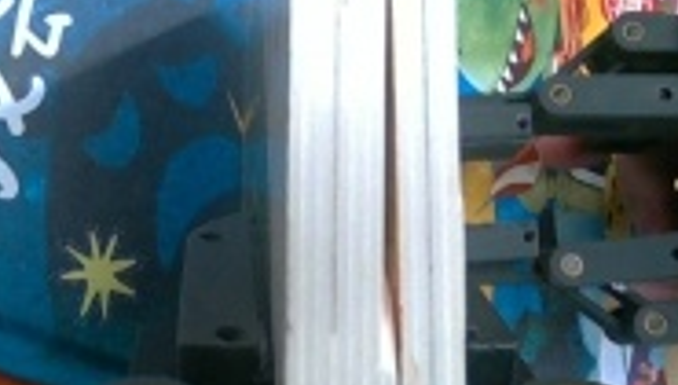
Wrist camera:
> am i right that the spot at pixel <643, 254> is further from camera than the spot at pixel <437, 342>
Yes.
> Checking: how far is the spot at pixel <9, 133> from my camera right now, in inches?
6.1
> How far is the spot at pixel <386, 97> to the spot at pixel <9, 133>, in inches?
4.0
> distance camera the spot at pixel <386, 97>
Answer in inches.
3.2
> The spot at pixel <412, 240> is how far from the camera, in inches?
3.1
> How far is the spot at pixel <287, 49> from me, looking through this camera, in inches?
3.2
